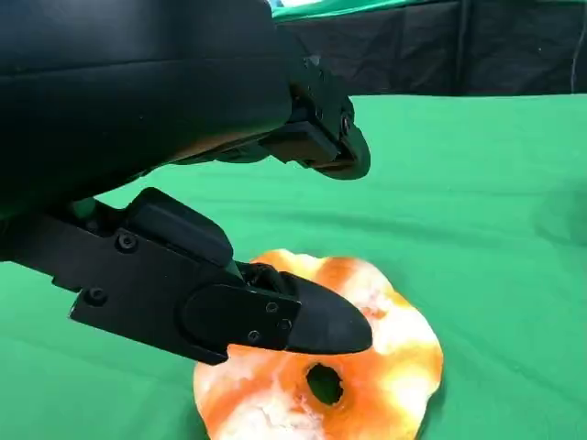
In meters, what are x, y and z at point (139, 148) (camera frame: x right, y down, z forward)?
(-0.028, -0.013, 0.063)

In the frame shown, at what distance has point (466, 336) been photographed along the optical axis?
17.8 cm

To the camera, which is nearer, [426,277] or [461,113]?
[426,277]

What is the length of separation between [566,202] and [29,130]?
313 mm

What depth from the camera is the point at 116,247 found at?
0.261ft

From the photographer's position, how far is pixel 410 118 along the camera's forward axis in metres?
0.461

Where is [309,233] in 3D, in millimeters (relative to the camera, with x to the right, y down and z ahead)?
(8, 9, 276)

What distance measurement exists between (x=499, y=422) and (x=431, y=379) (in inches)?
1.19

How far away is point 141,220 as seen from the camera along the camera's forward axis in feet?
0.278

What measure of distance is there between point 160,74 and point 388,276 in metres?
0.190

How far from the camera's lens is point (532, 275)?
20.5 centimetres

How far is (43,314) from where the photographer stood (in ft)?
0.804

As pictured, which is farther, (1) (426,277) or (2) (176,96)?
(1) (426,277)

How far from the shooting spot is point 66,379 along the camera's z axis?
0.196 m

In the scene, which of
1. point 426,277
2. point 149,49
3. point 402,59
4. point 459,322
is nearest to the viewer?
point 149,49

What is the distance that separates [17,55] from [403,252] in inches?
8.82

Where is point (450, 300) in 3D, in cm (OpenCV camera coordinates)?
(8.4, 4.4, 20.0)

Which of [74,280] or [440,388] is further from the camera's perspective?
[440,388]

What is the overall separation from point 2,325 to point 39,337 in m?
0.040

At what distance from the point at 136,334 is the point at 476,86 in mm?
1000

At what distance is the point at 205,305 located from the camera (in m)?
0.089

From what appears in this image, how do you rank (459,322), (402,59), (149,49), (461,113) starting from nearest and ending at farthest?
1. (149,49)
2. (459,322)
3. (461,113)
4. (402,59)

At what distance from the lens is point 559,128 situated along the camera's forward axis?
14.51 inches
